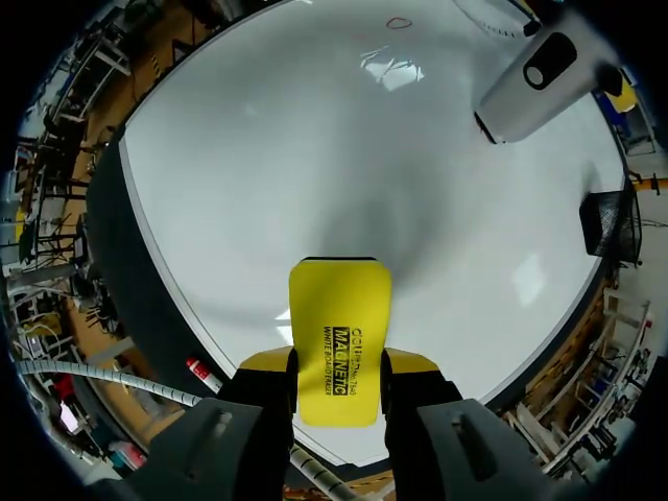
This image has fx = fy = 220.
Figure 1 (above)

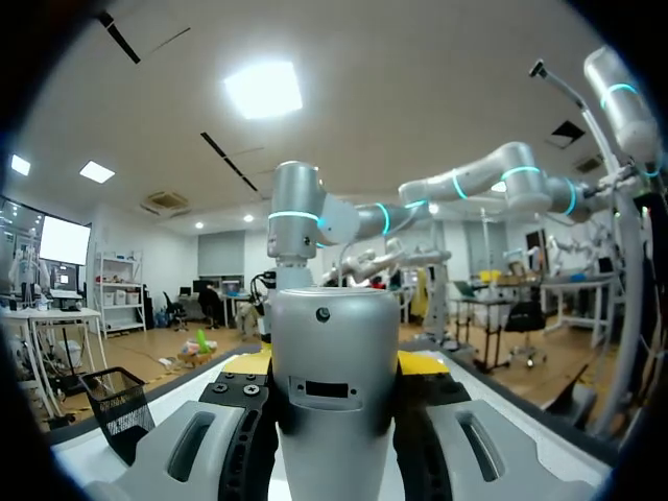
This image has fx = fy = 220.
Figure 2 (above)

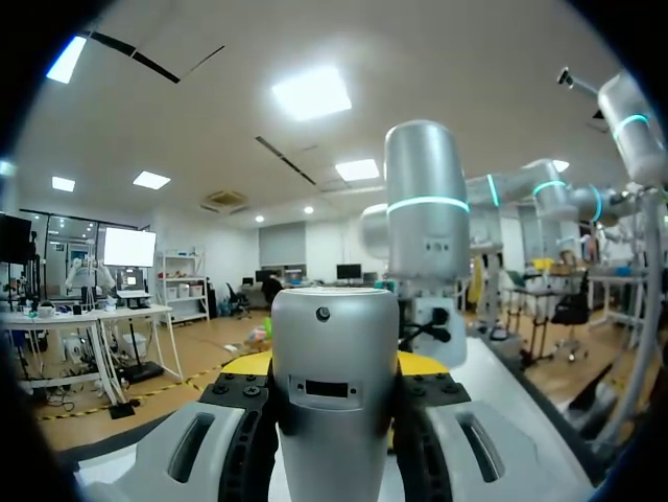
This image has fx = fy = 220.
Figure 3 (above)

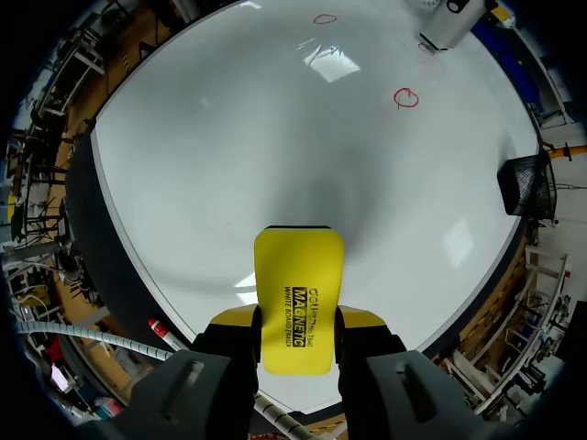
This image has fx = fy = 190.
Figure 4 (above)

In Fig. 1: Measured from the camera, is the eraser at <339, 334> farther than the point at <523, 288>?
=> No
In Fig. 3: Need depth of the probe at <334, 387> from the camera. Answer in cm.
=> 6.8 cm
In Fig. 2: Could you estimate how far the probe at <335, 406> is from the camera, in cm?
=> 6.6 cm
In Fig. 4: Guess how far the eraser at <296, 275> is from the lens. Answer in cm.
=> 9.2 cm
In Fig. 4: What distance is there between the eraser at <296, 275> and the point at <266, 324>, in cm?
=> 3.4 cm
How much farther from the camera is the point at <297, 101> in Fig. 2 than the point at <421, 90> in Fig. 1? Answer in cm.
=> 146.5 cm
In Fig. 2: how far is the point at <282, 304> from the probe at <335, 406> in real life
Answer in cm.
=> 4.2 cm
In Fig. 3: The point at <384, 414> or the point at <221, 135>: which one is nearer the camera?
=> The point at <384, 414>
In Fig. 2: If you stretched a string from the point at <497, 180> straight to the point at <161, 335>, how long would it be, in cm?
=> 483.7 cm
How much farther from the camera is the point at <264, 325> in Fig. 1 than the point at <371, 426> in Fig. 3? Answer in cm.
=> 10.9 cm
